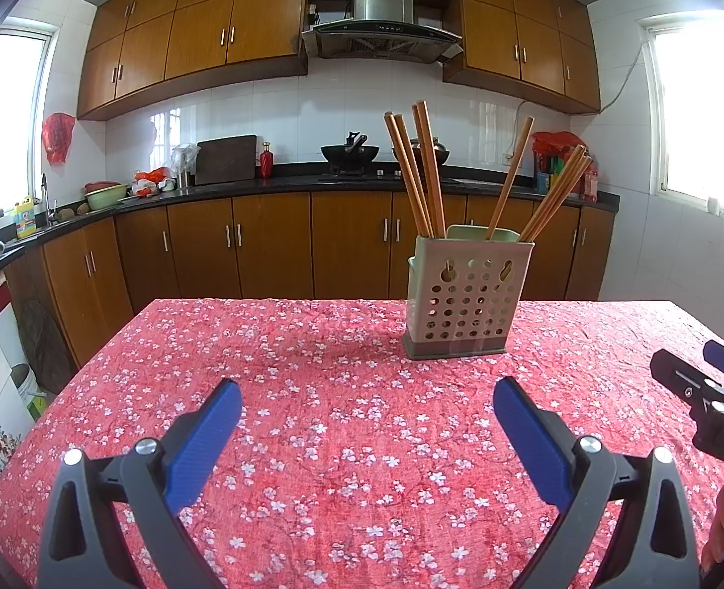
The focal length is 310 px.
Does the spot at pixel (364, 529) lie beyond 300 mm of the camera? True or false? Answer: false
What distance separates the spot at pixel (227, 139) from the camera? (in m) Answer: about 1.630 m
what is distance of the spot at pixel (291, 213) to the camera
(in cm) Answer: about 137.0 cm
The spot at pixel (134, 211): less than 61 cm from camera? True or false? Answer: false
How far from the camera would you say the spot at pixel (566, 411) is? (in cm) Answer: about 24.8 cm
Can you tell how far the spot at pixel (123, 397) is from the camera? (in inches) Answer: about 9.7 in
